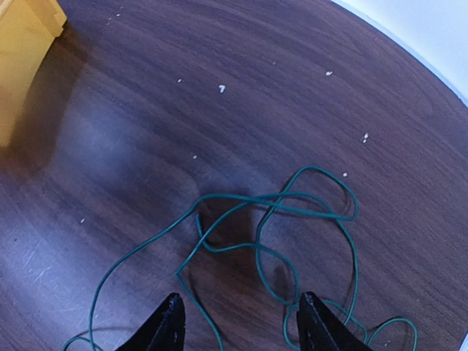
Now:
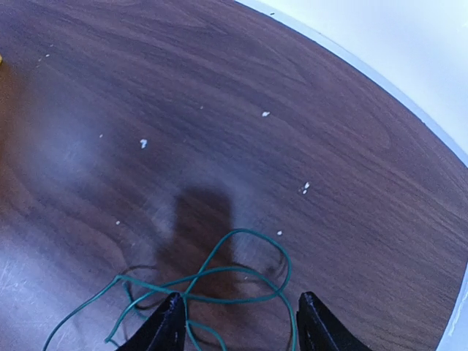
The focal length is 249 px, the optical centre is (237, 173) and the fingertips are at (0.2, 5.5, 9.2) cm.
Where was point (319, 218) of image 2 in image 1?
[377, 165]
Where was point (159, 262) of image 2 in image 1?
[234, 193]
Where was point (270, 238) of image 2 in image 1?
[338, 178]
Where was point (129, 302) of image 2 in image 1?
[200, 236]
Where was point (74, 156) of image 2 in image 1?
[151, 98]
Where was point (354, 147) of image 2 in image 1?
[403, 109]
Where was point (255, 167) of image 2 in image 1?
[323, 115]
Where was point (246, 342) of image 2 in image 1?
[313, 282]
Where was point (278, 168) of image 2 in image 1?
[342, 118]
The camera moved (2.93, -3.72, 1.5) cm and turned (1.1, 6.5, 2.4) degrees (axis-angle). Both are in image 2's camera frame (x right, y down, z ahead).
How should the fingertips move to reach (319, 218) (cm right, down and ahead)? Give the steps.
Same point in image 1: (377, 165)
Lens distortion: large, but it mostly cancels out here
With the camera's turn undone = (377, 165) rotated by (-1.1, -6.5, -2.4) degrees = (342, 165)
Disparity in y = 165 - 218 = -53 px
Pixels from centre = 165 - 173 = -8 px
Depth = (focal length * move down - pixels from centre * move ahead) / disparity = (249 * (-3.72) - (-8) * 1.5) / (-53) = (-926.28 - (-12)) / (-53) = -914.28 / (-53) = 17.3 cm
Right of the camera ~ 5.9 cm
Down from the camera ~ 3.2 cm
From the fingertips = (right, down, depth) - fingertips = (5.9, 3.2, 17.3) - (0.2, 5.5, 9.2) = (5.7, -2.3, 8.1) cm
Between the fingers? no
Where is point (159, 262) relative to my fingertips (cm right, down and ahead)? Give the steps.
Same point in image 1: (234, 193)
Lens distortion: too large to triangulate
Depth by eye ~ 14.1 cm
Right of the camera ~ -4.8 cm
Down from the camera ~ 5.4 cm
From the fingertips = (right, down, depth) - fingertips = (-4.8, 5.4, 14.1) - (0.2, 5.5, 9.2) = (-5.0, -0.1, 4.9) cm
Between the fingers? no
